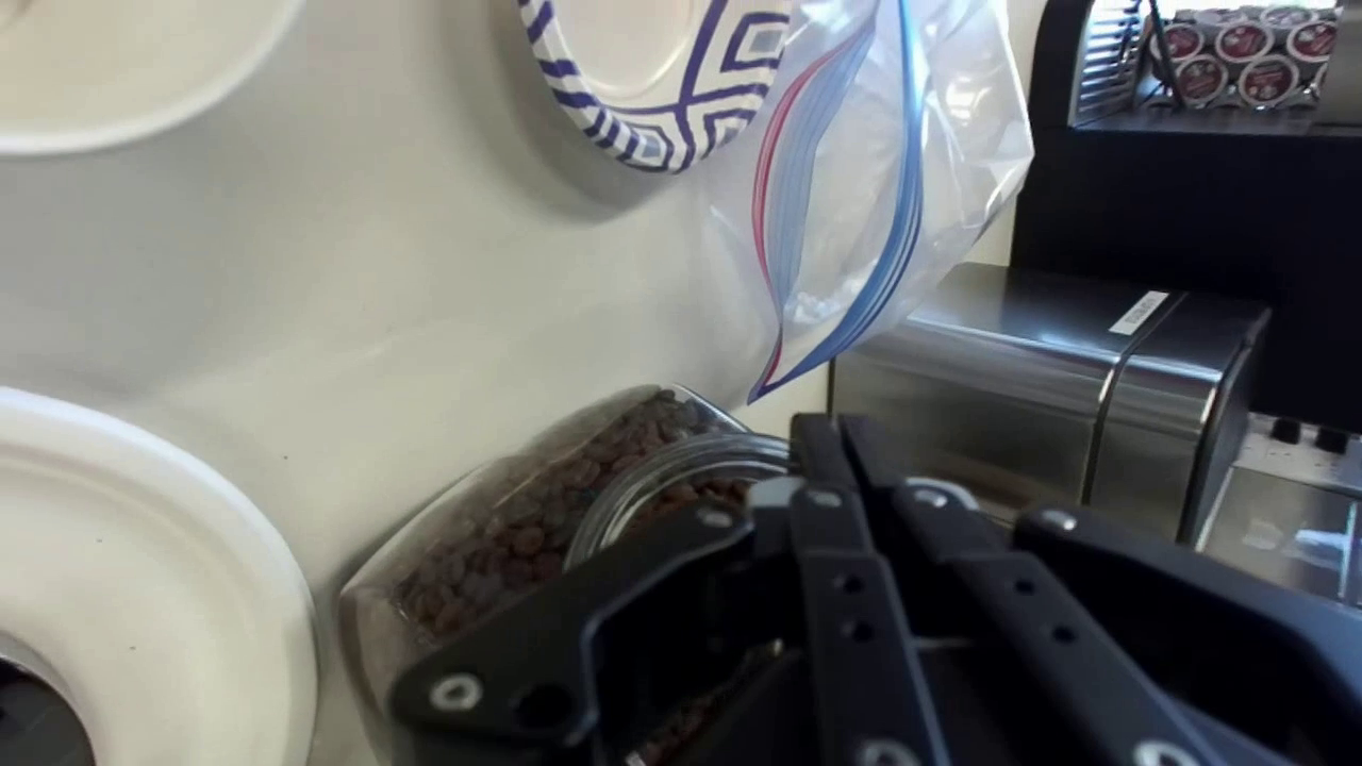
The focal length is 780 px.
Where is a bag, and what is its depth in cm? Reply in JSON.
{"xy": [863, 182], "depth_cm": 35.6}
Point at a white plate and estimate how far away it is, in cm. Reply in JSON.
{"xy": [153, 588], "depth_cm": 23.0}
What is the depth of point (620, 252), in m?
0.349
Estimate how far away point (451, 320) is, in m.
0.291
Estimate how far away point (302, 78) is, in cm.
23.3
